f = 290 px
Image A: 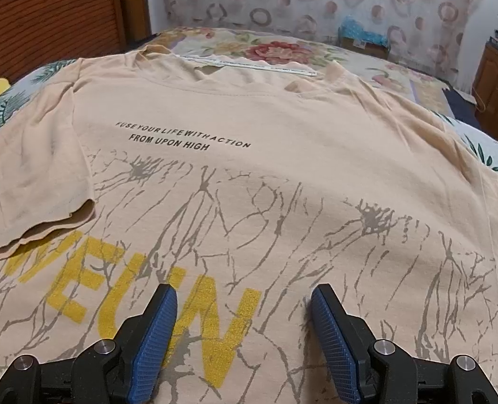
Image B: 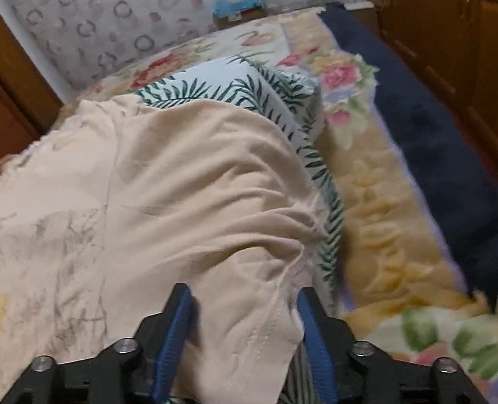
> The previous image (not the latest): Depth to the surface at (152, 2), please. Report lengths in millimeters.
1774 mm
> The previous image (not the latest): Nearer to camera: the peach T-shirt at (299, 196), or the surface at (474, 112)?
The peach T-shirt at (299, 196)
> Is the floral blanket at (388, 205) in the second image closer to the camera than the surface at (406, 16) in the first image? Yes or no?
Yes
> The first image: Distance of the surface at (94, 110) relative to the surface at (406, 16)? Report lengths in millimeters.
1973 mm
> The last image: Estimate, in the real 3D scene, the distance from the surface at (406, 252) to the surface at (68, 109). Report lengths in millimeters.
1509 mm
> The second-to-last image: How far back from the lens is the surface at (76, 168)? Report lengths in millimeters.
178 mm
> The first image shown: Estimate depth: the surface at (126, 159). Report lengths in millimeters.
181 mm
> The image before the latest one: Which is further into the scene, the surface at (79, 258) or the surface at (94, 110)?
The surface at (94, 110)
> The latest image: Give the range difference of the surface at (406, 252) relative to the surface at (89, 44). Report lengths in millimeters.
-1342 mm
